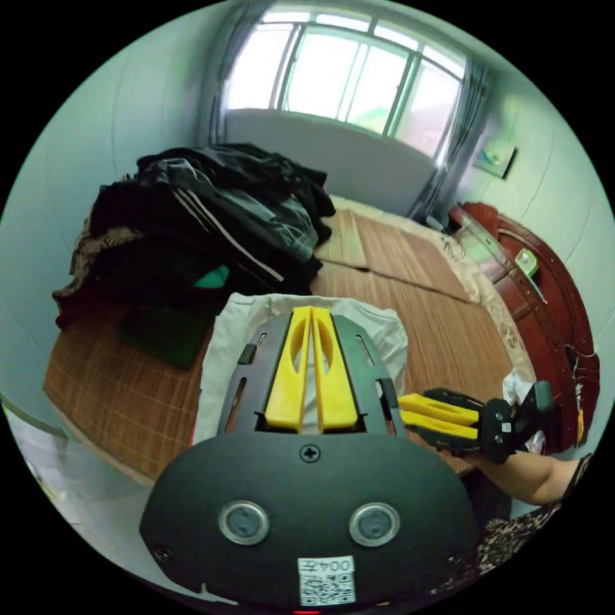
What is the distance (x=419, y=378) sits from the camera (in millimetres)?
506

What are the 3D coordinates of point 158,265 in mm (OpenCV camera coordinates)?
(-355, -109, 320)

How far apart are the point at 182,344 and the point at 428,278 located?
1.163 metres

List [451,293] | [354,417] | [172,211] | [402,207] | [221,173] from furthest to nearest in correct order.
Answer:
[402,207] → [451,293] → [221,173] → [172,211] → [354,417]

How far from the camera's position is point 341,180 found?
1782 mm

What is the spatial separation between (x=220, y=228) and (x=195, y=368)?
334 mm

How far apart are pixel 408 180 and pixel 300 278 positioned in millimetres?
2338

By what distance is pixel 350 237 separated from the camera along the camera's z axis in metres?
0.948

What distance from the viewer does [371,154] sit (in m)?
1.533

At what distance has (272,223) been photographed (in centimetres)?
43.6

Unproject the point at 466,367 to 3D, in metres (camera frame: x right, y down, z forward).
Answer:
(0.662, 0.233, 0.575)

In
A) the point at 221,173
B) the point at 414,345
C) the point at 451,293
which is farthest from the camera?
the point at 451,293

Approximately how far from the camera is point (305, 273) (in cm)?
53.0

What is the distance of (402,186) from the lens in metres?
1.782

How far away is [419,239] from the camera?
1274mm

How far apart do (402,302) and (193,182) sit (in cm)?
83.7

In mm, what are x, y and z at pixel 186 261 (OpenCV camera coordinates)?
(-294, -119, 352)

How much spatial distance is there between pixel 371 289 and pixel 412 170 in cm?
214.9

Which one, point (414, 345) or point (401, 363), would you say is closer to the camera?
point (401, 363)

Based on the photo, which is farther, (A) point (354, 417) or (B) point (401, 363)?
(B) point (401, 363)

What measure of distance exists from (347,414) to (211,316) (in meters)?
0.465

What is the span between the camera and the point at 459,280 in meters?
1.036

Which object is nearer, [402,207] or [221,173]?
[221,173]
